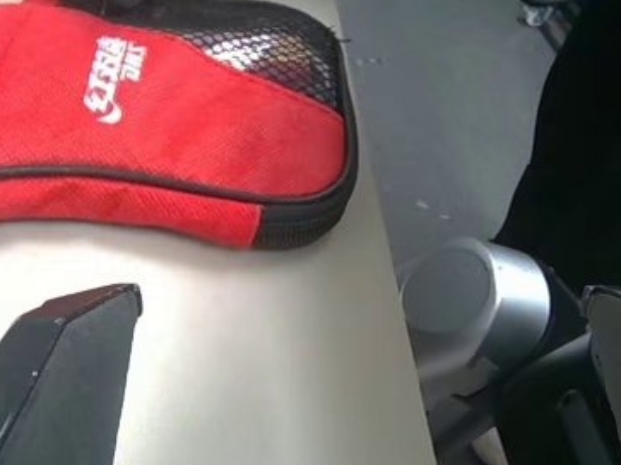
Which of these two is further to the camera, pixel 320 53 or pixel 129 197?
pixel 320 53

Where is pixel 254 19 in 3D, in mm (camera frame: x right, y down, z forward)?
(-20, -76, 240)

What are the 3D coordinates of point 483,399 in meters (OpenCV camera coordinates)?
(0.100, 0.098, 0.386)

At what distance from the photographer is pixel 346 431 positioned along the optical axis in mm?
163

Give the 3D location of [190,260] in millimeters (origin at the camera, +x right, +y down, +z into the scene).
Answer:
(-33, 8, 186)

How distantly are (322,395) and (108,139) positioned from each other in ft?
0.295

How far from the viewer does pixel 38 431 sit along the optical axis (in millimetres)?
66

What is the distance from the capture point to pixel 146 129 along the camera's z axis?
7.43 inches

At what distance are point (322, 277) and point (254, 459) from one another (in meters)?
0.060

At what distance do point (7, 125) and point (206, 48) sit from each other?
0.070m

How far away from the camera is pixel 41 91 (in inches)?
7.31

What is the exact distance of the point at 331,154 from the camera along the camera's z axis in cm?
20.8

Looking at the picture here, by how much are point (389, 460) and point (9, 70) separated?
147 millimetres

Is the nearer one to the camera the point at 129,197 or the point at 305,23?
the point at 129,197

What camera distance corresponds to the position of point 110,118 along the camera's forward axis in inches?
7.34

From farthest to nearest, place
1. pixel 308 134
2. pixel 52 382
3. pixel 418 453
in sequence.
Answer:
pixel 308 134, pixel 418 453, pixel 52 382

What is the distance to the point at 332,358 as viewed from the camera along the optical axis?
0.177 m

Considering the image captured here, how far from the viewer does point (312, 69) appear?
0.232 meters

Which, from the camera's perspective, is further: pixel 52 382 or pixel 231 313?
pixel 231 313

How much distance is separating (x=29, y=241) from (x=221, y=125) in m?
0.064

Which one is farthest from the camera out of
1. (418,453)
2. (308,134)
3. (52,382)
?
(308,134)

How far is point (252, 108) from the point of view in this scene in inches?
8.20

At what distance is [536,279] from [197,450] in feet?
0.851
